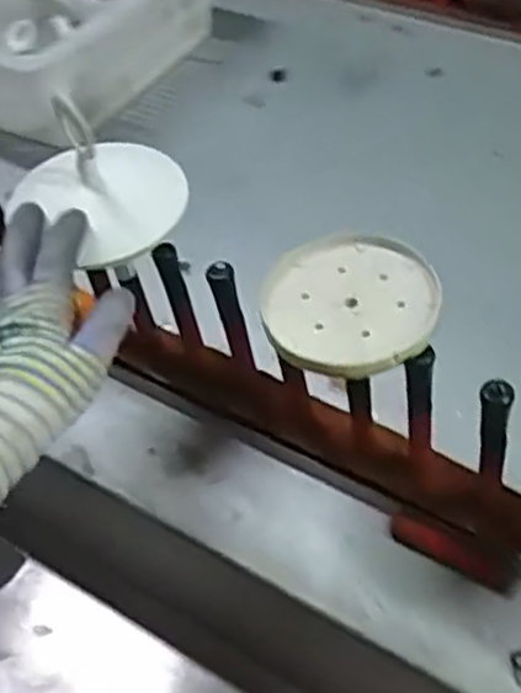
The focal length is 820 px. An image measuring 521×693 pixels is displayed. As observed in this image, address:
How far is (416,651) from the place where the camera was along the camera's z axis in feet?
1.833

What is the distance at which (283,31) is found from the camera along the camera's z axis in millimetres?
1054

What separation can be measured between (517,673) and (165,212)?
388 mm

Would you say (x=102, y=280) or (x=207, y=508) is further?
(x=207, y=508)

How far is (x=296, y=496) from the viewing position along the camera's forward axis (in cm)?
63.3

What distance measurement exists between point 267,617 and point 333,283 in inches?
12.25

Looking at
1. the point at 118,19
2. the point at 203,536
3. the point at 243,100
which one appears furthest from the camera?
the point at 243,100

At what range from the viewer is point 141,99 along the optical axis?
1.000m

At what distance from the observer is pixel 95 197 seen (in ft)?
1.884

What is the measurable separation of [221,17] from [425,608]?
850mm

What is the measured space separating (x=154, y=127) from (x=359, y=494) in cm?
56.7

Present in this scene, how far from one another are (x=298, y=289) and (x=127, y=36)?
51.7 centimetres

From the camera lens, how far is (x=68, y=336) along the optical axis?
20.27 inches

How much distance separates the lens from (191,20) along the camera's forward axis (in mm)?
1035

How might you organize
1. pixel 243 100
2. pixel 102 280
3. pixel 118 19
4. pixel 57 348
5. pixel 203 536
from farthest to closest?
pixel 243 100 > pixel 118 19 > pixel 203 536 > pixel 102 280 > pixel 57 348

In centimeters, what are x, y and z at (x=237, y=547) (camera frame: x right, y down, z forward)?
(-1.6, 14.9, 62.4)

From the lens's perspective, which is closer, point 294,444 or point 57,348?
point 57,348

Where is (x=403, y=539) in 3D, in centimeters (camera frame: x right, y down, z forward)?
(10.5, 14.0, 59.5)

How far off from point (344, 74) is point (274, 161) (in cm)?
16.8

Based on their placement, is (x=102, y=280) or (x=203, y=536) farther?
(x=203, y=536)

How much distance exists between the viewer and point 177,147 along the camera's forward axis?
951 mm

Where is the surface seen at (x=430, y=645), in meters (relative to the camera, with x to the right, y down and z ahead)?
(0.116, 0.202, 0.556)

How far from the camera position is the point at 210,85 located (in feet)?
3.333
